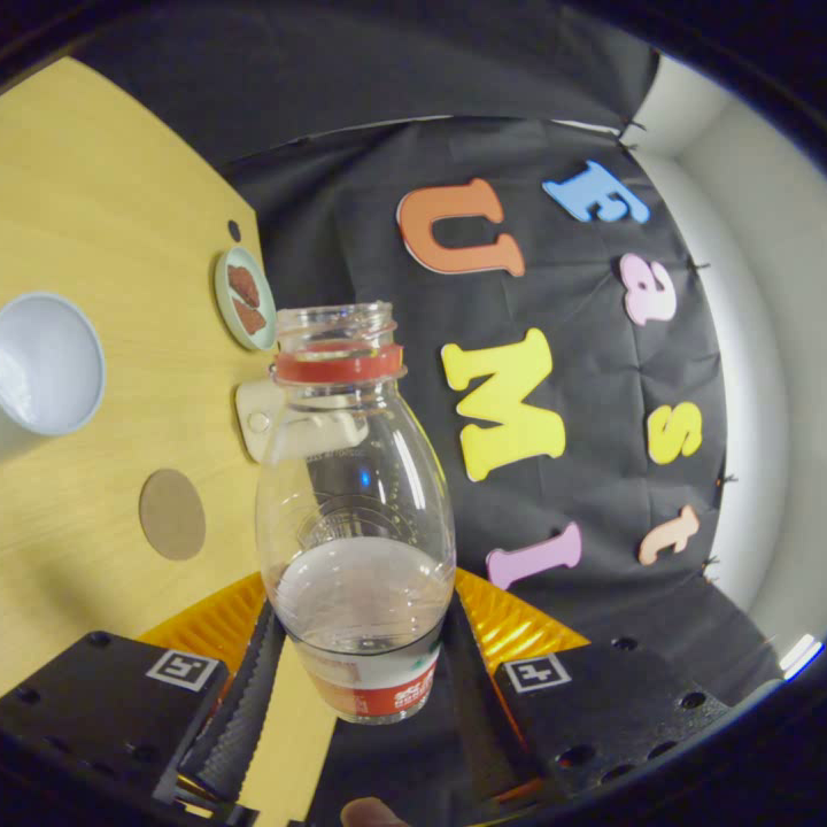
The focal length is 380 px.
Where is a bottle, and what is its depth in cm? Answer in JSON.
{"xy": [355, 524], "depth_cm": 9.3}
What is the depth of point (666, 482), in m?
0.877
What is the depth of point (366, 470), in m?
0.094
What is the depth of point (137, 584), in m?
0.292
